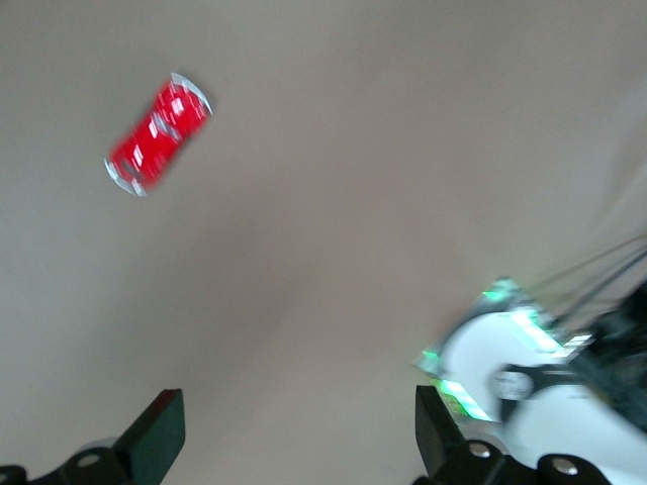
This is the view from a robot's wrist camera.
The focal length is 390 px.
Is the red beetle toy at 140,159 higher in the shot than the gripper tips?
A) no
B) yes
B
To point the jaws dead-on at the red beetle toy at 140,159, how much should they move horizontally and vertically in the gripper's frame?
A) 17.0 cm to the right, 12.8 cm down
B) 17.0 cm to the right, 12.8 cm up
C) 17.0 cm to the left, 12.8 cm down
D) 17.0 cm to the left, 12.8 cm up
D
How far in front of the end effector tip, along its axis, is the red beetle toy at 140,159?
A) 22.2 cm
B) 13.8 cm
A
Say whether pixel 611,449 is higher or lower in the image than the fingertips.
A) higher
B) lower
B
